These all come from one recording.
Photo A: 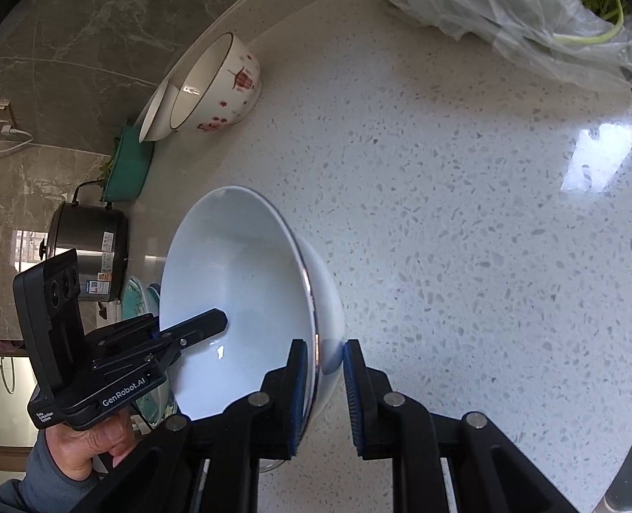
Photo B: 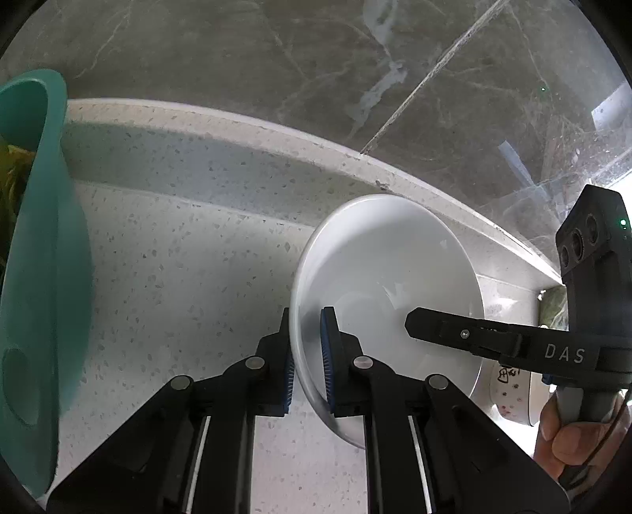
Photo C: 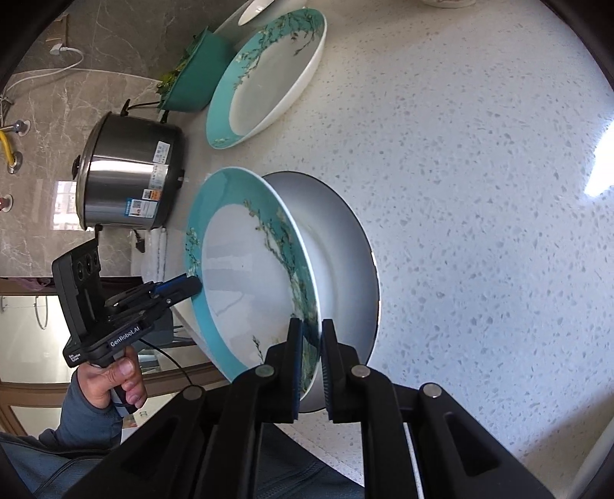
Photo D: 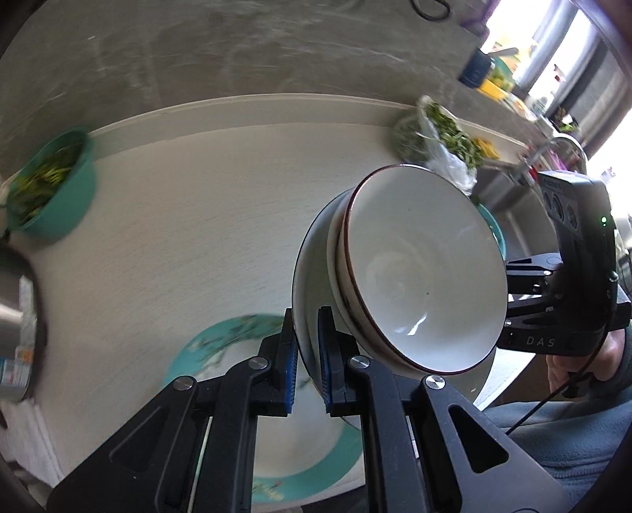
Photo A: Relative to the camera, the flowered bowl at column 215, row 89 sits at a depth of 18.1 centimetres.
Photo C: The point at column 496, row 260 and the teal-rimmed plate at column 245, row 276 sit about 18.1 centimetres from each other.
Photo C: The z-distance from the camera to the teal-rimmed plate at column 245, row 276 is 19.5 centimetres.
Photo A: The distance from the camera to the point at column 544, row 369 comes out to 7.6 centimetres.
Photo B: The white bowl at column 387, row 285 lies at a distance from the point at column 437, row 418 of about 10.5 centimetres.
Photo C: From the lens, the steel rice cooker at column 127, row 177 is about 29.5 centimetres away.
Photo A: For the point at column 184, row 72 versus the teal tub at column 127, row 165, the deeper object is the teal tub at column 127, row 165.
